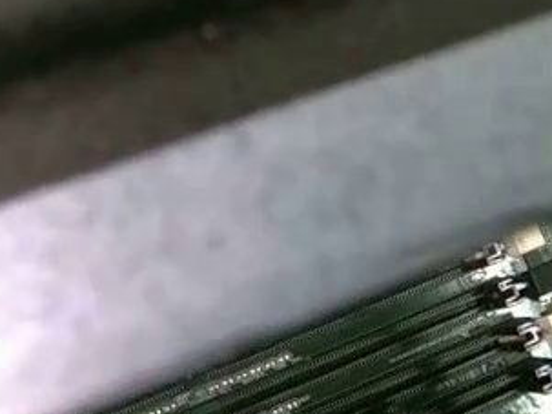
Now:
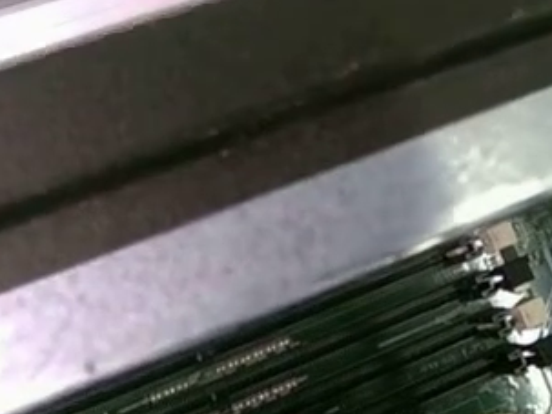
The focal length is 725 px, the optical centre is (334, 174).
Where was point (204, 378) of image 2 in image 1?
[195, 398]
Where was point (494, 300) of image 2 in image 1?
[518, 309]
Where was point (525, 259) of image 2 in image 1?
[551, 265]
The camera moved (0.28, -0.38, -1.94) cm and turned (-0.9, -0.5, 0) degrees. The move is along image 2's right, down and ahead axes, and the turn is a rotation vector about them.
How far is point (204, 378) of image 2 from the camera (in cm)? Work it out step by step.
Match in image 1: (195, 398)
Lens distortion: small
Corrected for the turn = (195, 398) rotated by (0.9, 0.5, 0) degrees = (202, 385)
Parallax in y = 385 - 378 = 7 px, too small to triangulate
Depth ≈ 18.3 cm
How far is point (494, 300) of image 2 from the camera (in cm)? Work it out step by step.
Match in image 1: (518, 309)
Lens distortion: small
Corrected for the turn = (518, 309) rotated by (0.9, 0.5, 0) degrees = (524, 298)
Parallax in x = 524 - 494 = 30 px
Pixels from centre = 524 - 334 = 190 px
Depth = (focal length × move right - pixels from centre × move ahead) / parallax = (725 × 0.28 - 190 × (-1.94)) / 30 = (203 - (-368.6)) / 30 = 571.6 / 30 = 19.1 cm
